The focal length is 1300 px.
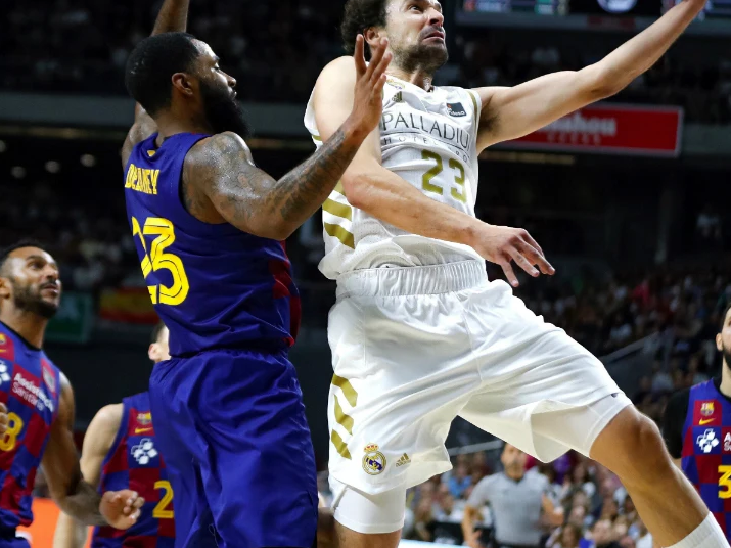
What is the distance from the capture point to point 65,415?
560 centimetres

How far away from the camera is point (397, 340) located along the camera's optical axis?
4.13 m

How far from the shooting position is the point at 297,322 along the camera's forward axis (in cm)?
372

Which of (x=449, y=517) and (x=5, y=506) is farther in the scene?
(x=449, y=517)

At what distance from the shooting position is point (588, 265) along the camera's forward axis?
19.7 meters

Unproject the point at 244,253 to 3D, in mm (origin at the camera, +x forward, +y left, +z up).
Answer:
(3553, 330, 57)

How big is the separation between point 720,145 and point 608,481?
831 centimetres

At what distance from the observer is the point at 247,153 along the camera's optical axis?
11.4 ft

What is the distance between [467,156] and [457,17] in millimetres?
12648

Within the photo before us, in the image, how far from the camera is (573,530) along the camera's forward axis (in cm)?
1114

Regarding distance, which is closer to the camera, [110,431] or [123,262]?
[110,431]

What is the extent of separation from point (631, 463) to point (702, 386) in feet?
9.43

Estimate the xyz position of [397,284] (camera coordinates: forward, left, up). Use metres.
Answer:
(4.20, -0.10, -0.03)

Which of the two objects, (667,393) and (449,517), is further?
(667,393)

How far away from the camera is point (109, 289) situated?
21.0 meters

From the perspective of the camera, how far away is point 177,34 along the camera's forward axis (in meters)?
3.73

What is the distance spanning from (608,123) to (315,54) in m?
5.07

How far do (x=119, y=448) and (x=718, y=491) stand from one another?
296 centimetres

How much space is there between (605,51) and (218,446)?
17933 millimetres

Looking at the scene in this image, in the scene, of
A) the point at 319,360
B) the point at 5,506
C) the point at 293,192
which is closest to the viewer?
the point at 293,192

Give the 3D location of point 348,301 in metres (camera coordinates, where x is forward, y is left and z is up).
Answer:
(4.28, 0.06, -0.09)

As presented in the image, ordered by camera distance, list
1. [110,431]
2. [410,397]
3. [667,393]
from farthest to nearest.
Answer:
[667,393], [110,431], [410,397]

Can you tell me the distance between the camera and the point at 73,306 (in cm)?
2067
